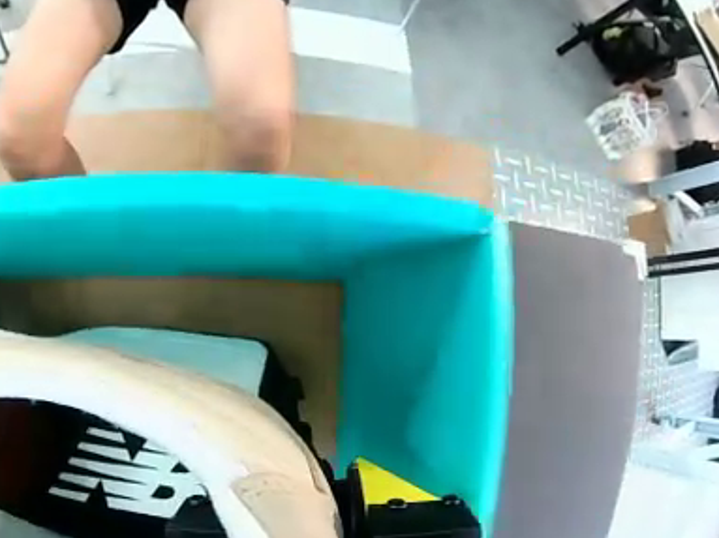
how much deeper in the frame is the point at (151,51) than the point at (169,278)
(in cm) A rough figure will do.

My estimate is 72 cm.

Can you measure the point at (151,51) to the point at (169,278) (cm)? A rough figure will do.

The distance is about 109 cm.

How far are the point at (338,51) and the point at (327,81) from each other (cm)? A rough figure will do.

Around 14 cm.

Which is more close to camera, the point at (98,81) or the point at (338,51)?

Going with the point at (98,81).

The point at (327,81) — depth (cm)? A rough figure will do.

About 110 cm from the camera.

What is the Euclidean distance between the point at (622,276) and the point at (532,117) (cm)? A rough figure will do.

Around 126 cm, point to point.

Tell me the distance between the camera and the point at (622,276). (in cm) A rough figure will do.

Somewhere near 33 cm.

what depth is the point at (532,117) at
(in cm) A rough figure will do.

I'd say 136 cm.

